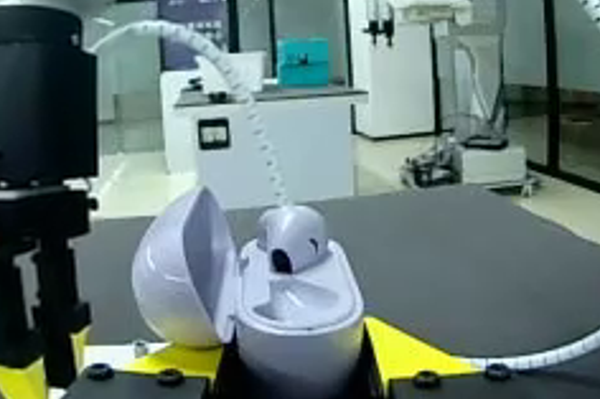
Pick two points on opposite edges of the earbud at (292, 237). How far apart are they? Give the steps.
Real size ~ 1.5 cm
Opposite edges: (292, 207), (292, 273)
Size in pixels = 273 - 207 = 66 px
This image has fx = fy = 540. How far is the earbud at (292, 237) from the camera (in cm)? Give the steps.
Distance from the camera = focal length * real size / size in pixels = 540 * 1.5 / 66 = 12.3 cm
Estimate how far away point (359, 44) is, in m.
4.457
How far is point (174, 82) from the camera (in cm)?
371.2
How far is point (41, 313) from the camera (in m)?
0.217
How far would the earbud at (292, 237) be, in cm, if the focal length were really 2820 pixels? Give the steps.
Distance from the camera = focal length * real size / size in pixels = 2820 * 1.5 / 66 = 64.1 cm
